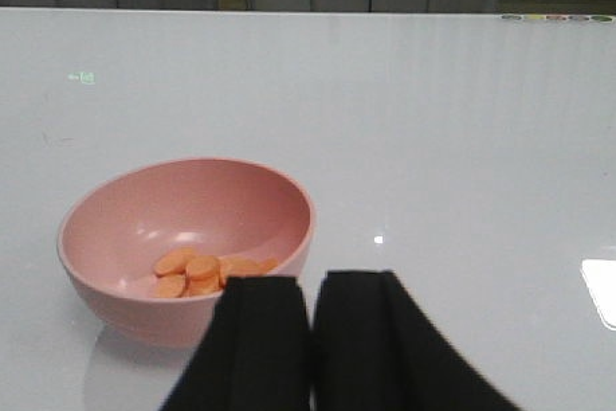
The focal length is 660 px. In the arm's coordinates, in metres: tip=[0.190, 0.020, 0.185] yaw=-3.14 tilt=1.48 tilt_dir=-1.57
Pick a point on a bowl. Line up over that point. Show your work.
Bowl: pixel (220, 206)
Where the gripper would land: (312, 324)
Gap right in the image: about -0.061 m
Gap up in the image: about 0.271 m
Image right, in the arm's axes = (cos(yaw), sin(yaw)) = (cos(-3.14), sin(-3.14)) = (-1.000, -0.002)
Image up, in the arm's axes = (-sin(yaw), cos(yaw)) = (0.002, -1.000)
Move = gap right * image right + gap up * image up = -0.061 * (-1.000, -0.002) + 0.271 * (0.002, -1.000) = (0.062, -0.271) m
New position = tip + move = (0.190, 0.020) + (0.062, -0.271) = (0.252, -0.251) m
Distance to move = sqrt(0.062^2 + (-0.271)^2) = 0.278 m
Lined up before moving (within 0.02 m)? 0.278 >= 0.02, so no
